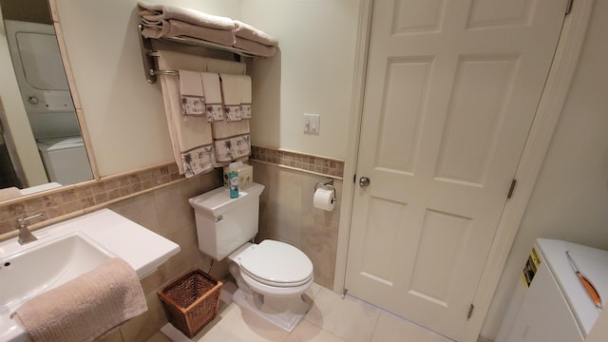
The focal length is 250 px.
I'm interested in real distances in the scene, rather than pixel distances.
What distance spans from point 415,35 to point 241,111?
1015 millimetres

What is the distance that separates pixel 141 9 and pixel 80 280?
112 centimetres

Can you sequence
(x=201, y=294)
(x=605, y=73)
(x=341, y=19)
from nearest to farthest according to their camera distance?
(x=605, y=73), (x=341, y=19), (x=201, y=294)

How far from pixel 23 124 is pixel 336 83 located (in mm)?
1356

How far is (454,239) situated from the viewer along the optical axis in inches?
53.1

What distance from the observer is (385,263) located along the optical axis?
158cm

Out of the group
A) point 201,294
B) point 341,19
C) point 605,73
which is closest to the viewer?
point 605,73

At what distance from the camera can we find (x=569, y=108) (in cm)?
101

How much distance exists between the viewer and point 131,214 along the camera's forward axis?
1246 mm

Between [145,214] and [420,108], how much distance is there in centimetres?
152

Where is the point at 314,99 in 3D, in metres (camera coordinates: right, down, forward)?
(0.07, -0.43, 1.50)

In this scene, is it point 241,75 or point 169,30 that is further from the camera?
point 241,75

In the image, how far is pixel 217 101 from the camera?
1.37m

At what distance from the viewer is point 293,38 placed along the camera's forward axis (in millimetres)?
1475

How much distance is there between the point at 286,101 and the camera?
1.60 m

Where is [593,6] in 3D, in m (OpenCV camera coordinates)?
(1.05, -0.60, 0.90)

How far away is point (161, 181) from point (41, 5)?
32.1 inches

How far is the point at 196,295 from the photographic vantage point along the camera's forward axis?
1583 mm

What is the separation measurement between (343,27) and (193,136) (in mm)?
982

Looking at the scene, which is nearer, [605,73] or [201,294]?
[605,73]

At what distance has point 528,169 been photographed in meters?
1.10

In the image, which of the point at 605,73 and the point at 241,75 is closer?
the point at 605,73

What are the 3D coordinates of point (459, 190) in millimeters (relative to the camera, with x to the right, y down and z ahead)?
(789, 99, 1263)
